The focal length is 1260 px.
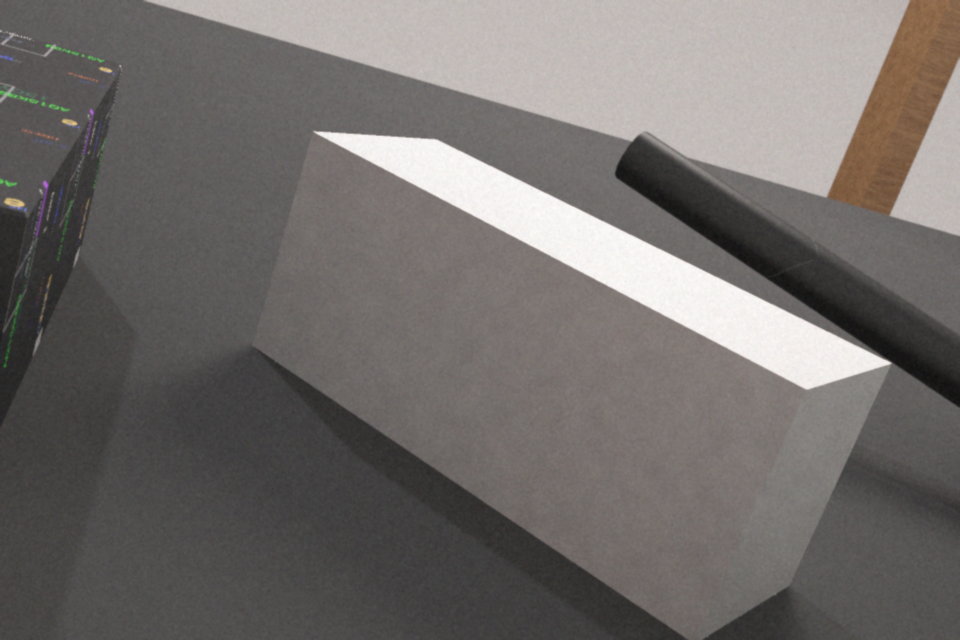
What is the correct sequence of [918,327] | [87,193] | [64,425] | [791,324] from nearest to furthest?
[64,425]
[791,324]
[87,193]
[918,327]

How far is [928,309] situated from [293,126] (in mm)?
391

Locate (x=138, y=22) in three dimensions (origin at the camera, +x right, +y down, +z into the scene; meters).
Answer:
(-0.219, -0.190, 0.805)

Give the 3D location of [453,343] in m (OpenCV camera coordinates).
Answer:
(-0.007, 0.006, 0.333)

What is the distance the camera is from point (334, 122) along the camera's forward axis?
0.712m

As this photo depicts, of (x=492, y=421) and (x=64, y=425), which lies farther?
(x=492, y=421)

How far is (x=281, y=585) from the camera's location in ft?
0.868

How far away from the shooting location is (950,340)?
0.452m

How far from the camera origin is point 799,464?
297 millimetres

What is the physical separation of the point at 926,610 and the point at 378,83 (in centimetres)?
61.2

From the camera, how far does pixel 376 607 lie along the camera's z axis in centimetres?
26.8

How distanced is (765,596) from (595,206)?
421mm

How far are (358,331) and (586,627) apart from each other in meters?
0.110

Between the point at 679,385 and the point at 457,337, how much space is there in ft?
0.215

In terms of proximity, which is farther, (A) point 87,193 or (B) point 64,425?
(A) point 87,193

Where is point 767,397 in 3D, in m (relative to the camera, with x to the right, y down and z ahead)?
(0.064, 0.017, 0.281)

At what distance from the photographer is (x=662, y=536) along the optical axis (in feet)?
0.983

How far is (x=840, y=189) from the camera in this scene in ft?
5.741

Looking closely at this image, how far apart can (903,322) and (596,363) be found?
0.638ft

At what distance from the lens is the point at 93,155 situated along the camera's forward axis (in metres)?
0.355

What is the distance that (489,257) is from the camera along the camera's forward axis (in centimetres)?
32.4

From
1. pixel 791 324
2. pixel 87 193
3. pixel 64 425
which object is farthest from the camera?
pixel 87 193
